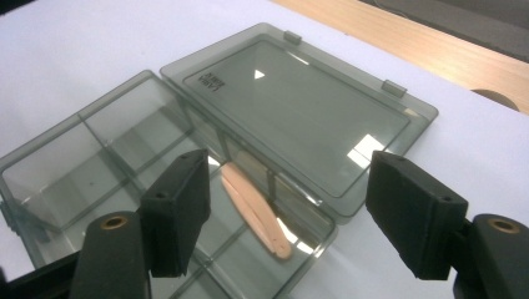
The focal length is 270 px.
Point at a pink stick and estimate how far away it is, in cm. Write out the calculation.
Location: (253, 207)
Edges: (224, 164), (287, 258)
Size in the image = sqrt((287 - 224)^2 + (258 - 164)^2) = 113 px
Physical size ≈ 8.2 cm
Distance from the camera = focal length * physical size / size in the image = 270 * 8.2 / 113 = 19.6 cm
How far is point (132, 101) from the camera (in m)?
0.232
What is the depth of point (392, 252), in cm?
17.5
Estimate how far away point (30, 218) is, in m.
0.182
